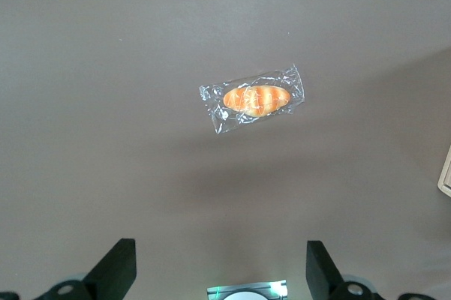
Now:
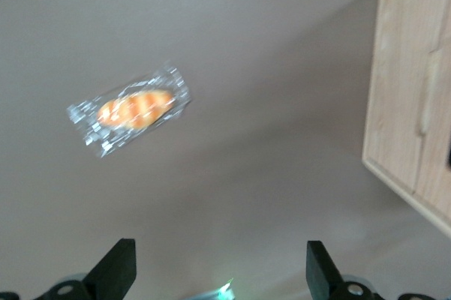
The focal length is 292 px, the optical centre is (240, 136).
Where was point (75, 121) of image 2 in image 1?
[204, 99]
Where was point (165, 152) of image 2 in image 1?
[269, 142]
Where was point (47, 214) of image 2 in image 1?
[152, 175]
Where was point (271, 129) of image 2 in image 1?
[364, 140]
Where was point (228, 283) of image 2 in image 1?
[285, 279]
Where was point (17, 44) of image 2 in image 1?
[180, 27]
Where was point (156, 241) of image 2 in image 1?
[236, 221]
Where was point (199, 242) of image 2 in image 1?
[273, 231]
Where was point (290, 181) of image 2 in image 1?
[369, 191]
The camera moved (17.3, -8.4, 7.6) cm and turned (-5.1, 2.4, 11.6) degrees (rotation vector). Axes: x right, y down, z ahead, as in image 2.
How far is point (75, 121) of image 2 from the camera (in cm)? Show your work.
Match in image 1: (204, 99)
Lens distortion: small
Corrected for the turn = (204, 99) rotated by (5.1, -2.4, -11.6) degrees = (181, 82)
Disparity in x = 181 - 75 = 106 px
Pixels from centre = 181 - 240 = -59 px
Depth = (focal length * move right - pixels from centre * move ahead) / disparity = (292 * 17.3 - (-59) * 7.6) / 106 = (5051.6 - (-448.4)) / 106 = 5500 / 106 = 51.9 cm
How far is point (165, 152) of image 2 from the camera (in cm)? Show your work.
Match in image 1: (269, 142)
Lens distortion: small
Corrected for the turn = (269, 142) rotated by (5.1, -2.4, -11.6) degrees = (255, 111)
Disparity in x = 255 - 165 = 90 px
Pixels from centre = 255 - 240 = 15 px
Depth = (focal length * move right - pixels from centre * move ahead) / disparity = (292 * 17.3 - 15 * 7.6) / 90 = (5051.6 - 114) / 90 = 4937.6 / 90 = 54.9 cm
